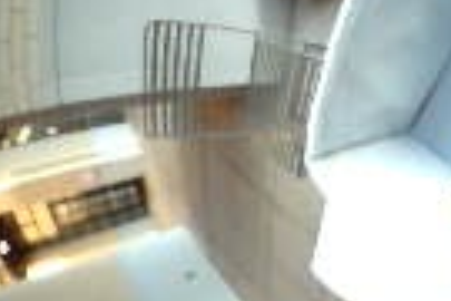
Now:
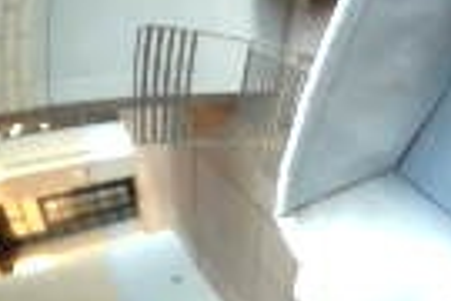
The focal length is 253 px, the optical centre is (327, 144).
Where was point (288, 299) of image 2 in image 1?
[304, 282]
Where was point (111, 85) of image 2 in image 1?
[121, 82]
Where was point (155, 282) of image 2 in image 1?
[168, 279]
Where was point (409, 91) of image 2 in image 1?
[419, 51]
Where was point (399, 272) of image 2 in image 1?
[420, 213]
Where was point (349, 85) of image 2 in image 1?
[369, 38]
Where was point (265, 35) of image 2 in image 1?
[270, 26]
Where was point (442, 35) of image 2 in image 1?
[446, 0]
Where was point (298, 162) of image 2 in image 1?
[327, 107]
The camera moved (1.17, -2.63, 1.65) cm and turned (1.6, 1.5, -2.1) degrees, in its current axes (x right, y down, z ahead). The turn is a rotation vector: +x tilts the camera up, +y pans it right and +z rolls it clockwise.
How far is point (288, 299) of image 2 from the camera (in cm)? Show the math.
Same point in image 1: (304, 282)
Lens distortion: too large to triangulate
Depth ≈ 178.5 cm
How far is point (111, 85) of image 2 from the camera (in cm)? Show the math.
Same point in image 1: (121, 82)
Lens distortion: too large to triangulate
Depth ≈ 81.3 cm
